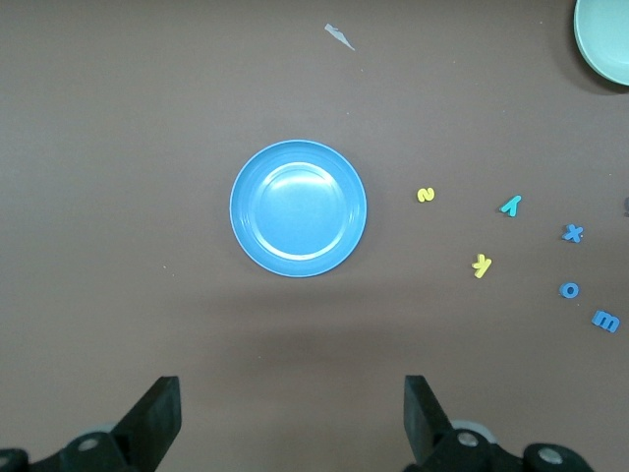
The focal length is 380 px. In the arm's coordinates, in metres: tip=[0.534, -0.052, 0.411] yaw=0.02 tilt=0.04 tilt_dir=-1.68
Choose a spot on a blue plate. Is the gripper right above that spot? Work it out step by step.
Blue plate: at (298, 204)
Where the gripper would land: (312, 247)
Gap right in the picture ≈ -0.019 m
Gap up in the picture ≈ 0.065 m
Picture right, in the arm's axes = (cos(yaw), sin(yaw)) = (cos(0.02), sin(0.02)) = (1.000, 0.020)
Picture up, in the arm's axes = (-sin(yaw), cos(yaw)) = (-0.020, 1.000)
Move = gap right · picture right + gap up · picture up = -0.019 · (1.000, 0.020) + 0.065 · (-0.020, 1.000) = (-0.020, 0.065) m
New position = tip + move = (0.534, -0.052) + (-0.020, 0.065) = (0.514, 0.013) m
Length of the move = √((-0.020)² + 0.065²) = 0.068 m
Lined up (within 0.02 m)? 0.068 ≥ 0.02, so no
